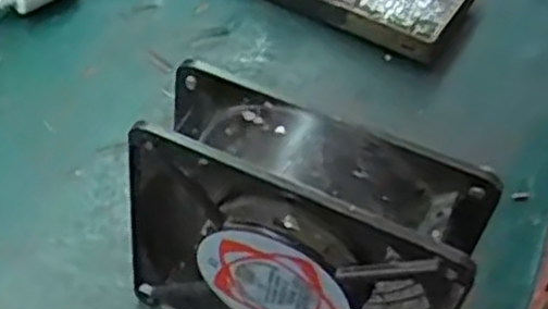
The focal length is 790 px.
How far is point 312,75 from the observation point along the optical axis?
17.75 inches

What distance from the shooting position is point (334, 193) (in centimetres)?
25.8

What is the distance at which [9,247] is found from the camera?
1.204ft

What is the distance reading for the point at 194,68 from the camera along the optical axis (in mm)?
286

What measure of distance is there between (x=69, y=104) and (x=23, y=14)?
77 millimetres

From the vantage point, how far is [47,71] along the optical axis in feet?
1.455

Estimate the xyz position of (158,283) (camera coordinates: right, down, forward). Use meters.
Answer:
(-0.051, 0.056, 0.345)

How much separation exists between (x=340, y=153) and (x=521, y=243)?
167 mm

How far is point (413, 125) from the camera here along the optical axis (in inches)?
17.51

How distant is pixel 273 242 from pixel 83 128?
176mm

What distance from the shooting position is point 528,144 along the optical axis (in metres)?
0.435

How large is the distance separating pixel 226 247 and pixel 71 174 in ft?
0.446

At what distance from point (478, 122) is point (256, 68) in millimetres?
126

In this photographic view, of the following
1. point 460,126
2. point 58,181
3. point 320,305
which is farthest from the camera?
point 460,126

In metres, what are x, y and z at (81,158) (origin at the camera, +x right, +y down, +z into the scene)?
(-0.099, 0.002, 0.401)

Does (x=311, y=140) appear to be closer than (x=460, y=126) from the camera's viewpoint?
Yes

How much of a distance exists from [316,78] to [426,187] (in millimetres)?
180

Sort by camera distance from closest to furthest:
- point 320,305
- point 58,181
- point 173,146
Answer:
point 173,146 → point 320,305 → point 58,181

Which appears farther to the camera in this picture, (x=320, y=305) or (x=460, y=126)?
(x=460, y=126)

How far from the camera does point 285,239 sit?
0.907 ft

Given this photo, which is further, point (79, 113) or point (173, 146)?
point (79, 113)

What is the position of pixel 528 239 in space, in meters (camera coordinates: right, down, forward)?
(0.122, 0.041, 0.404)

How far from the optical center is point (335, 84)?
17.66 inches
